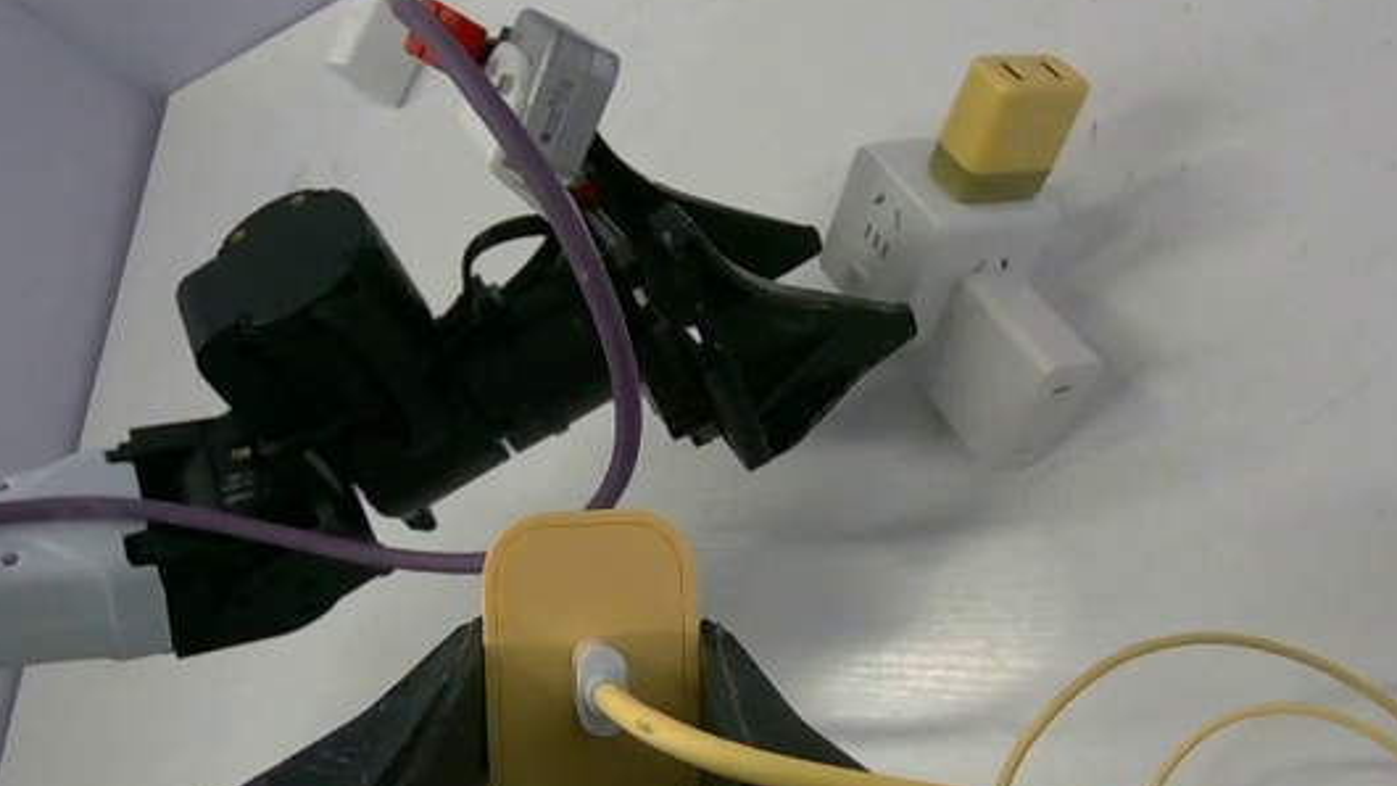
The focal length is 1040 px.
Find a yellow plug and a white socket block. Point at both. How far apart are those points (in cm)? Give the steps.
Yellow plug: at (1018, 101), depth ≈ 36.5 cm
White socket block: at (902, 241), depth ≈ 39.0 cm
Offset in the image plane ≈ 5.6 cm
Depth offset = 39.0 - 36.5 = 2.5 cm
Distance = √(offset in the image plane² + depth offset²) = √(5.6² + 2.5²) = 6.1 cm
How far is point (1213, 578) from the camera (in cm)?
36.6
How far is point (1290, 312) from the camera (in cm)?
37.6
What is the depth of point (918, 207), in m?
0.381
